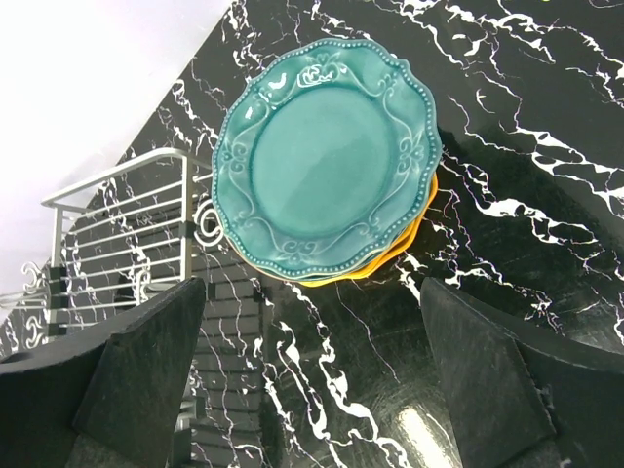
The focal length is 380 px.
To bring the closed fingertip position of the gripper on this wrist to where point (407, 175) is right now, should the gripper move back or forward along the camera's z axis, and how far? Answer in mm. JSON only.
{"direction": "forward", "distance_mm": 136}

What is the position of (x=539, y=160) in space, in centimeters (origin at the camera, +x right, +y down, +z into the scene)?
(17.8, -6.2, 30.1)

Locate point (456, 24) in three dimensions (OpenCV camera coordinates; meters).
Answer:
(0.132, -0.201, 0.355)

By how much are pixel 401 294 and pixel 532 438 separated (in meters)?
0.275

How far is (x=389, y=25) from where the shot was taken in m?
0.394

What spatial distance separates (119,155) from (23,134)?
0.437 feet

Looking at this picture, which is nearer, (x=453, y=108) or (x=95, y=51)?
(x=453, y=108)

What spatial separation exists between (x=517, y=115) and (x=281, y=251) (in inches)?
8.92

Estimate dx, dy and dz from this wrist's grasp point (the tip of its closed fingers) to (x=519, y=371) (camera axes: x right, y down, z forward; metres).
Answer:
(0.044, 0.009, -0.070)

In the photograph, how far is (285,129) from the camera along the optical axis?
1.136 feet

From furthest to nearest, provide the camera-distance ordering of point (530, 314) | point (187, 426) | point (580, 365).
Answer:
point (187, 426)
point (530, 314)
point (580, 365)

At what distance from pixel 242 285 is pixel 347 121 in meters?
0.230

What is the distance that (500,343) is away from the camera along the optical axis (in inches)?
3.40

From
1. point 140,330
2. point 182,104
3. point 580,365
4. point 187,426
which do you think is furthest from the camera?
point 182,104

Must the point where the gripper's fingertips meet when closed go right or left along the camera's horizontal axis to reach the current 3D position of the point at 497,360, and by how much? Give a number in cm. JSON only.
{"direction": "right", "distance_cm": 4.4}

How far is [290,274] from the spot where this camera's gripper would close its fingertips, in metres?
0.157

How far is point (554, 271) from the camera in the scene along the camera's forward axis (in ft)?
0.937

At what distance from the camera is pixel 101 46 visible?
0.497 metres

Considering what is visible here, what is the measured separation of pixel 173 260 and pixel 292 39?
1.058 ft

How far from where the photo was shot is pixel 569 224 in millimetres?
285

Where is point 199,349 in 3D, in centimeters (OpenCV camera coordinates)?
(-14.5, 13.8, 47.3)

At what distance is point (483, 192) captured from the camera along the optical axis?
32.1 cm

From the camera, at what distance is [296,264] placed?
306mm

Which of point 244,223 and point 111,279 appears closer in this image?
point 244,223

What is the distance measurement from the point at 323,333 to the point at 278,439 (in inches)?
4.81

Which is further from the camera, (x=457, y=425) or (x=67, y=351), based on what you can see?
(x=457, y=425)

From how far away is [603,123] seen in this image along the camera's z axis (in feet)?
0.928
